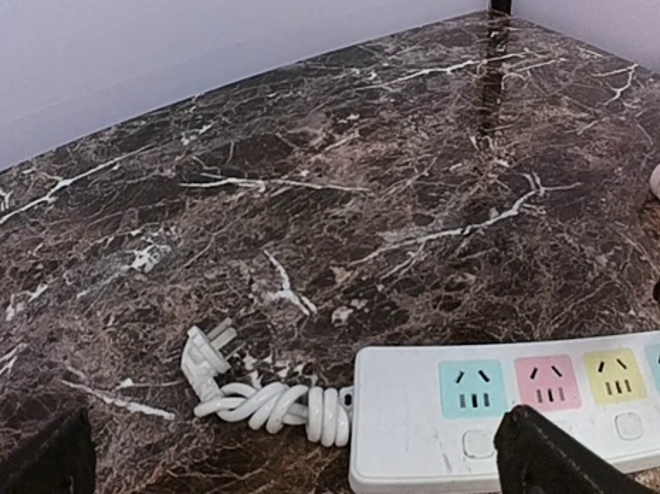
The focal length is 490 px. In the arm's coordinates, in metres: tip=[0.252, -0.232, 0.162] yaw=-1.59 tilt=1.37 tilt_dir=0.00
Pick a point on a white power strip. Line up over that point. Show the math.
White power strip: pixel (632, 393)
Going straight down, the gripper lands: below the picture
Offset right in the picture ≈ 0.170 m
Offset up in the picture ≈ 0.054 m
Picture right, in the arm's axes = (cos(yaw), sin(yaw)) = (cos(-1.59), sin(-1.59)) = (-0.019, -1.000)
Picture up, in the arm's axes = (-sin(yaw), cos(yaw)) = (1.000, -0.019)
Move = offset right × picture right + offset up × picture up = 0.170 × (-0.019, -1.000) + 0.054 × (1.000, -0.019) = (0.051, -0.171) m
Goal = tip + move = (0.252, -0.232) + (0.051, -0.171) = (0.303, -0.403) m
Distance to move = √(0.051² + (-0.171)²) = 0.178 m
Lined up before moving (within 0.02 m)? 0.178 ≥ 0.02, so no
